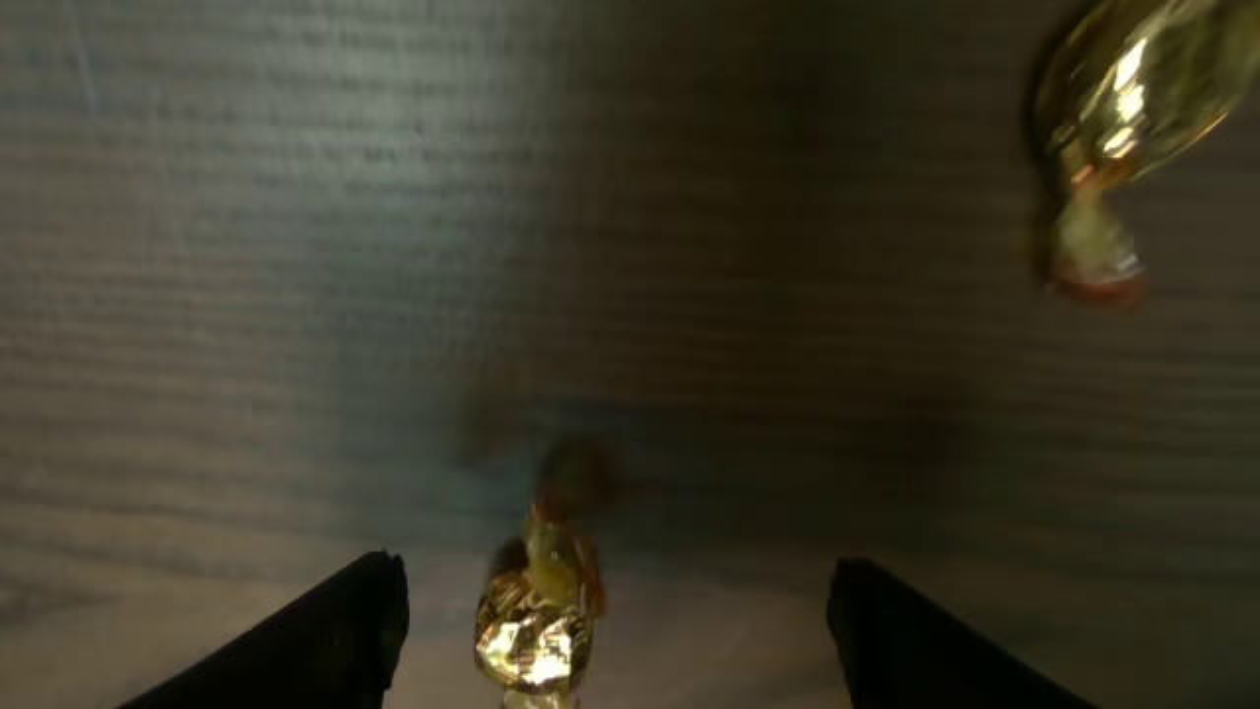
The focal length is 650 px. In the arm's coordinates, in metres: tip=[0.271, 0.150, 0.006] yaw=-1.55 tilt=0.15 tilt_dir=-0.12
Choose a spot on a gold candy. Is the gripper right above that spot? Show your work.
Gold candy: at (1152, 65)
Where the gripper would land: (627, 499)
Error right in the image ~ 0.066 m
Error up in the image ~ 0.072 m
Image right, in the arm's axes = (cos(yaw), sin(yaw)) = (cos(-1.55), sin(-1.55)) = (0.021, -1.000)
Image up, in the arm's axes = (-sin(yaw), cos(yaw)) = (1.000, 0.021)
Move = error right * image right + error up * image up = 0.066 * (0.021, -1.000) + 0.072 * (1.000, 0.021) = (0.073, -0.064) m
Goal = tip + move = (0.271, 0.150) + (0.073, -0.064) = (0.344, 0.086) m
Length of the move = sqrt(0.073**2 + (-0.064)**2) = 0.097 m
Lined up (within 0.02 m)? 0.097 >= 0.02, so no
